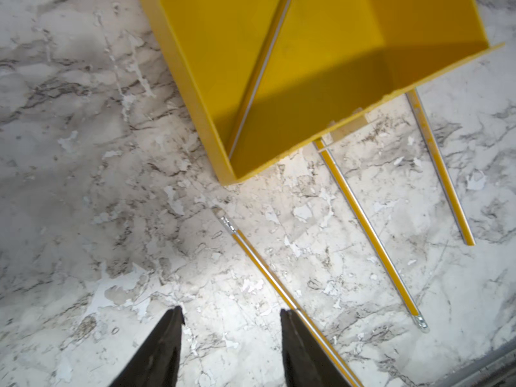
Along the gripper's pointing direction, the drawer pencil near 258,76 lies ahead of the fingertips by 13 cm.
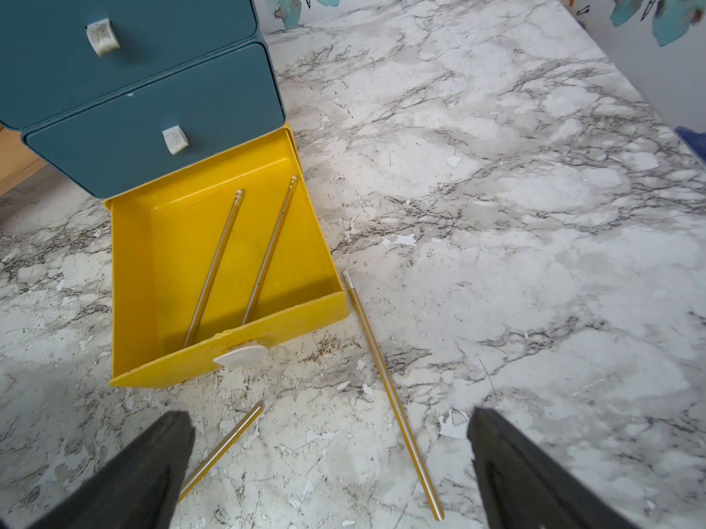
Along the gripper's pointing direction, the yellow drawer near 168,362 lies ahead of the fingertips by 10 cm.
